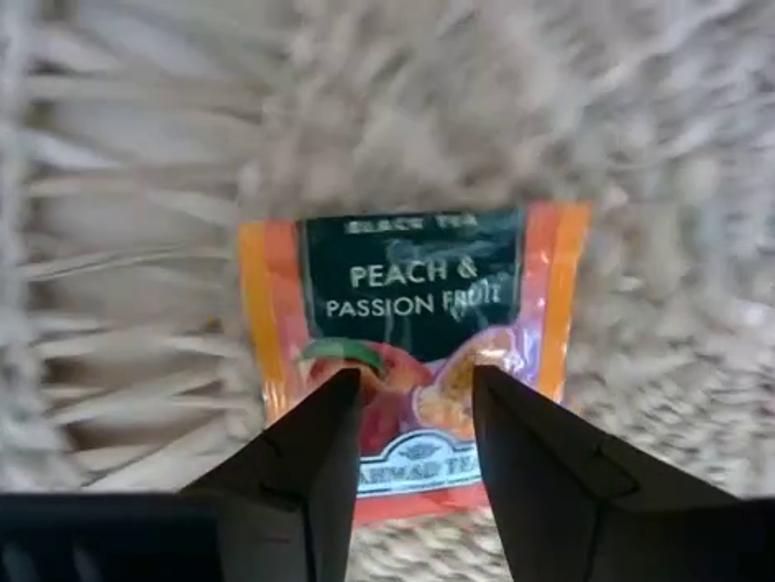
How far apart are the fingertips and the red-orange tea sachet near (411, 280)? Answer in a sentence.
The separation between the fingertips and the red-orange tea sachet near (411, 280) measures 2.5 centimetres.

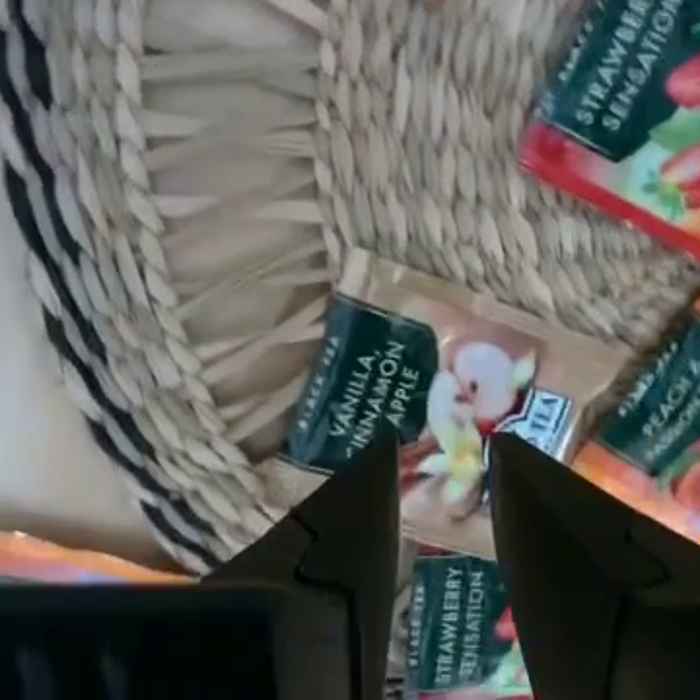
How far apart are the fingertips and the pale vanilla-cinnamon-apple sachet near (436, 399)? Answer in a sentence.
The separation between the fingertips and the pale vanilla-cinnamon-apple sachet near (436, 399) measures 4.5 centimetres.

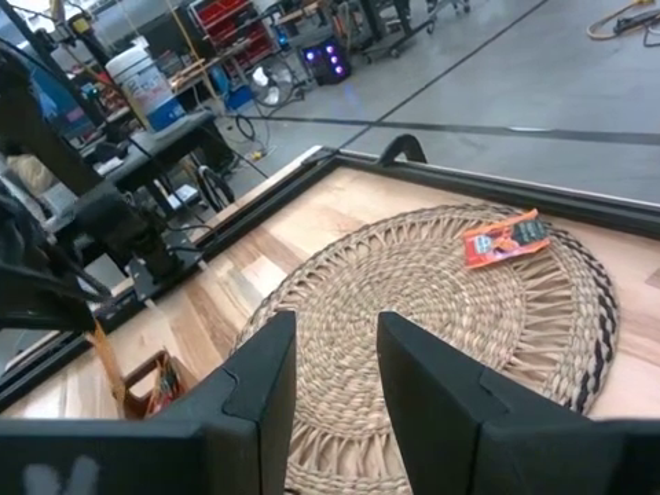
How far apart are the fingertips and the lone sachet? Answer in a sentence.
The separation between the fingertips and the lone sachet measures 39.2 centimetres.

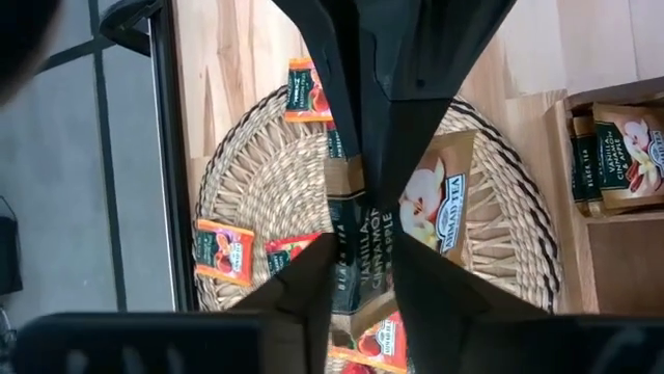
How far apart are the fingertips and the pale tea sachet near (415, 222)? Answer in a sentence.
The separation between the fingertips and the pale tea sachet near (415, 222) measures 2.4 centimetres.

